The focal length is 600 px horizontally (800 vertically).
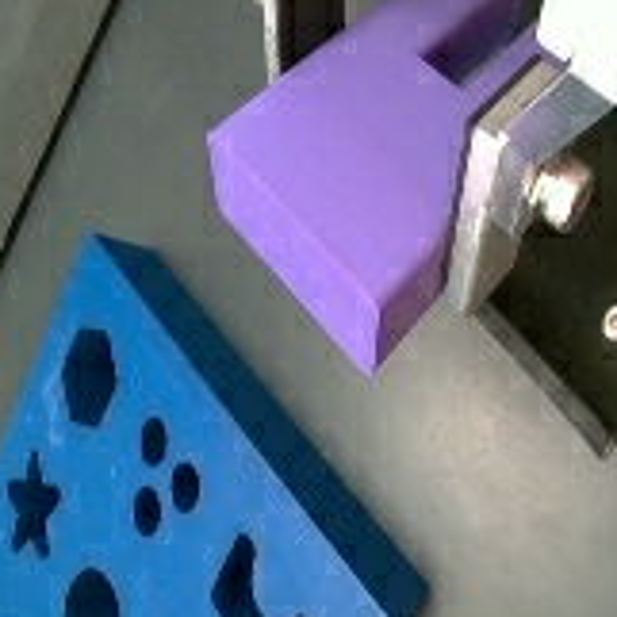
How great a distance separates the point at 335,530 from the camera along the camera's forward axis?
26.5 centimetres

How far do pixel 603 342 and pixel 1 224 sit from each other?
40.4 cm

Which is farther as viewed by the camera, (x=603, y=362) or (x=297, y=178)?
(x=603, y=362)

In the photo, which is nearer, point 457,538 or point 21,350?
point 457,538

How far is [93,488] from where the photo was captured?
12.79 inches

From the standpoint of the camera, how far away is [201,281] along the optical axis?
1.194 ft

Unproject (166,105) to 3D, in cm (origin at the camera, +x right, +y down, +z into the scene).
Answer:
(-9.0, -9.8, 38.9)

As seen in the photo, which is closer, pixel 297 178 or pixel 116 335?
pixel 297 178

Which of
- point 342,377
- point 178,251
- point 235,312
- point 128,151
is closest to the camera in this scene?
point 342,377

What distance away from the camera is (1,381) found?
17.71 inches

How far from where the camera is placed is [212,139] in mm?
141

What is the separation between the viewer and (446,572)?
0.278 metres

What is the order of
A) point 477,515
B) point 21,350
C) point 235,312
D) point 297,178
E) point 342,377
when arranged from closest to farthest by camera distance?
point 297,178 → point 477,515 → point 342,377 → point 235,312 → point 21,350

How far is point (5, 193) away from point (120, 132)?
10.0 centimetres

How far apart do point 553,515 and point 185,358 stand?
0.592 ft

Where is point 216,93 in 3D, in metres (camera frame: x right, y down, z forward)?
(-0.056, -0.098, 0.369)

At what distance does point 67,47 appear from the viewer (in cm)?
41.6

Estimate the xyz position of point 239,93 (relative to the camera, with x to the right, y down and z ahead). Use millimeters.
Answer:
(-41, -96, 360)

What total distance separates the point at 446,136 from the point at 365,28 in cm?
3.7

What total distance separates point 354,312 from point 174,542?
0.670 ft

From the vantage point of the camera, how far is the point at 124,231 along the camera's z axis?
0.399m

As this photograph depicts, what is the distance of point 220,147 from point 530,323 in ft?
0.562

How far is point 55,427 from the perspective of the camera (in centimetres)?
34.4
